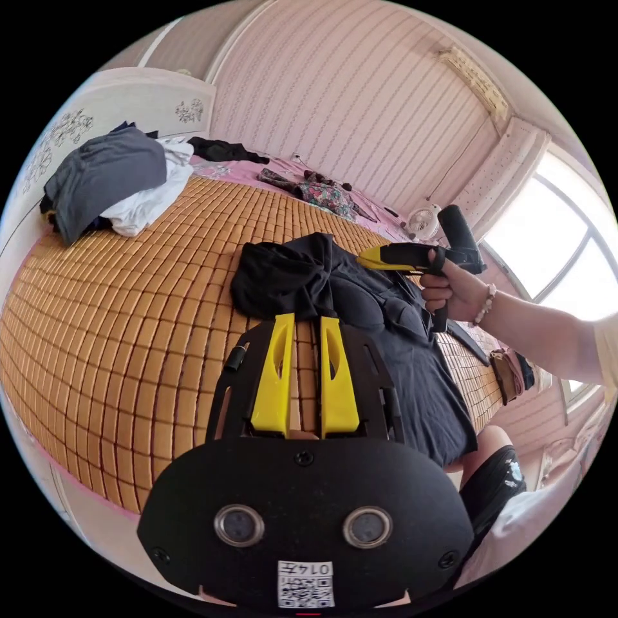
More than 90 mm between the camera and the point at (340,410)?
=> no
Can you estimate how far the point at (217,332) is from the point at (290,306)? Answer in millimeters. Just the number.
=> 108
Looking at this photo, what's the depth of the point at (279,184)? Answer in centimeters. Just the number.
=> 59.3
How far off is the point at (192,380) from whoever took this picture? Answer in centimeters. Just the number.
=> 16.4
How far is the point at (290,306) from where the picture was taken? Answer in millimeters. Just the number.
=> 261
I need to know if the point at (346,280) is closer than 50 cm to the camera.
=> yes
